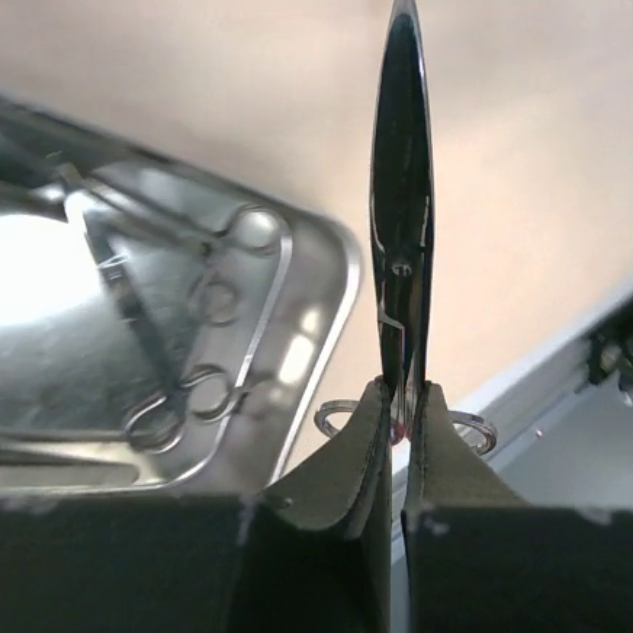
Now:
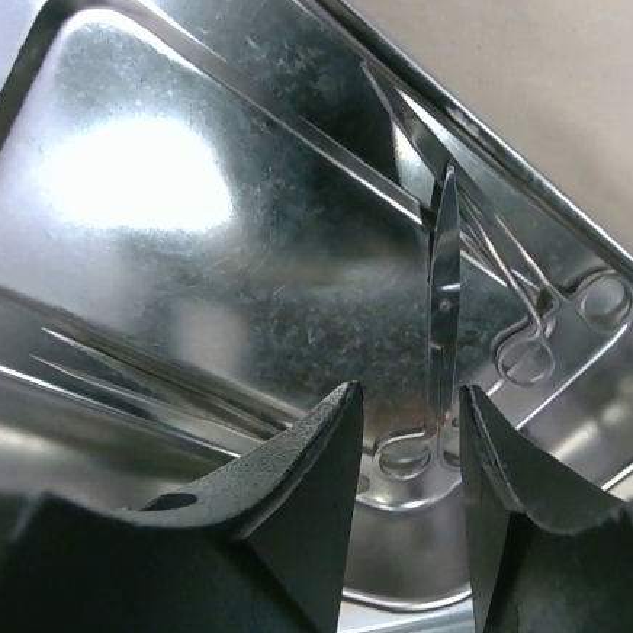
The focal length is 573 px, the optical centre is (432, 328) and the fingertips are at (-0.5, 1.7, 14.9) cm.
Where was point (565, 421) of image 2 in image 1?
[279, 339]
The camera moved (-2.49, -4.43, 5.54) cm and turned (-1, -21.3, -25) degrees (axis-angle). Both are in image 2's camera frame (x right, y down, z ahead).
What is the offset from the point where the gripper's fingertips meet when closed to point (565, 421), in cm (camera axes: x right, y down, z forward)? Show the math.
Match in image 1: (279, 339)
Lens distortion: small
Without the rotation = (279, 339) rotated by (1, 21.3, 25) degrees = (501, 311)
Parallax in y = 311 - 421 = -110 px
Pixels from centre = 311 - 328 = -17 px
Depth = (focal length * move down - pixels from centre * move ahead) / parallax = (573 * (-4.43) - (-17) * 5.54) / (-110) = (-2538.39 - (-94.18)) / (-110) = -2444.21 / (-110) = 22.2 cm
Right of the camera = (x - centre x) * depth / focal length = (565 - 432) * 22.2 / 573 = 5.2 cm
Down from the camera = (y - centre y) * depth / focal length = (421 - 328) * 22.2 / 573 = 3.6 cm
Offset = (right, down, depth) - fingertips = (5.2, 3.6, 22.2) - (-0.5, 1.7, 14.9) = (5.7, 1.9, 7.3) cm
Between the fingers? no
